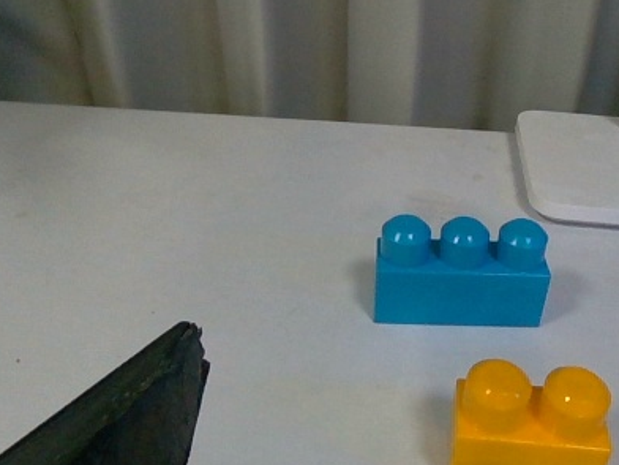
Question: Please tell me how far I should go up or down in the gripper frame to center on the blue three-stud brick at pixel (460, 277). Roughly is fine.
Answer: The gripper's vertical error to the blue three-stud brick at pixel (460, 277), expressed in its own frame, is 0.12 m down.

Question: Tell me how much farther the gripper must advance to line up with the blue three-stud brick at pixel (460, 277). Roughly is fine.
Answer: The gripper's remaining advance to be level with the blue three-stud brick at pixel (460, 277) is 0.20 m.

